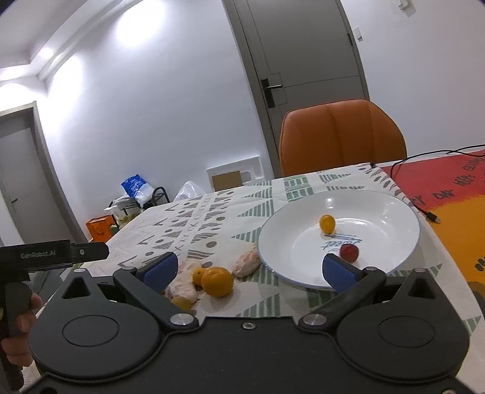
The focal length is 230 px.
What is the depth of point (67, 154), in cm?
200.8
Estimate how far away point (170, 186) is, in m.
1.991
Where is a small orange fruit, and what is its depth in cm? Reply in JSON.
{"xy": [216, 281], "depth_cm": 25.2}
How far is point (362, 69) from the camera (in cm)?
135.6
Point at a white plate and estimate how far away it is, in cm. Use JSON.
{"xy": [374, 220], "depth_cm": 28.6}
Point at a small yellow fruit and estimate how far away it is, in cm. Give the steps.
Position in the image: (327, 222)
Endpoints: (327, 214), (327, 234)
Size in pixels = 234 - 214 = 20 px
Physical size ≈ 2.8 cm
Depth = focal length · physical size / size in pixels = 230 · 2.8 / 20 = 32.2 cm
